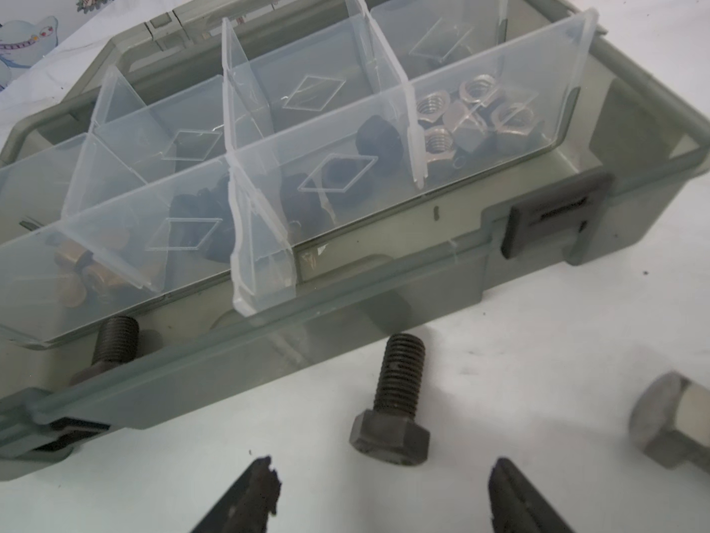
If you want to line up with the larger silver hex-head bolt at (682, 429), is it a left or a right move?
right
